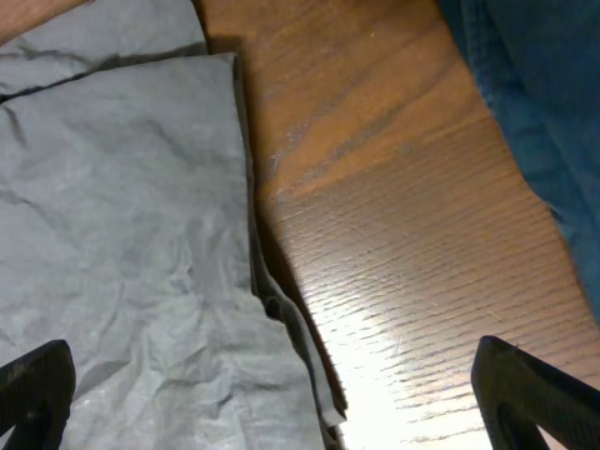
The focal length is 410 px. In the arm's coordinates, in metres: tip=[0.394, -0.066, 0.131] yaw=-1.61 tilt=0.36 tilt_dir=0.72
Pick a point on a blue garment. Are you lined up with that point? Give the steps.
Blue garment: pixel (569, 60)
Where the gripper would land: (334, 244)
Error right in the picture ≈ 0.099 m
Error up in the picture ≈ 0.091 m
Picture right, in the arm's axes = (cos(yaw), sin(yaw)) = (cos(-1.61), sin(-1.61)) = (-0.039, -0.999)
Picture up, in the arm's axes = (-sin(yaw), cos(yaw)) = (0.999, -0.039)
Move = error right · picture right + error up · picture up = 0.099 · (-0.039, -0.999) + 0.091 · (0.999, -0.039) = (0.087, -0.102) m
Target = tip + move = (0.394, -0.066) + (0.087, -0.102) = (0.481, -0.168) m
Length of the move = √(0.087² + (-0.102)²) = 0.134 m
Lined up (within 0.02 m)? 0.134 ≥ 0.02, so no
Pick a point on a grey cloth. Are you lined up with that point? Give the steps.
Grey cloth: pixel (66, 236)
Where the gripper would land: (334, 244)
Error right in the picture ≈ -0.181 m
Error up in the picture ≈ -0.006 m
Picture right, in the arm's axes = (cos(yaw), sin(yaw)) = (cos(-1.61), sin(-1.61)) = (-0.039, -0.999)
Picture up, in the arm's axes = (-sin(yaw), cos(yaw)) = (0.999, -0.039)
Move = error right · picture right + error up · picture up = -0.181 · (-0.039, -0.999) + (-0.006) · (0.999, -0.039) = (0.001, 0.181) m
Target = tip + move = (0.394, -0.066) + (0.001, 0.181) = (0.395, 0.115) m
Length of the move = √(0.001² + 0.181²) = 0.181 m
Lined up (within 0.02 m)? 0.181 ≥ 0.02, so no
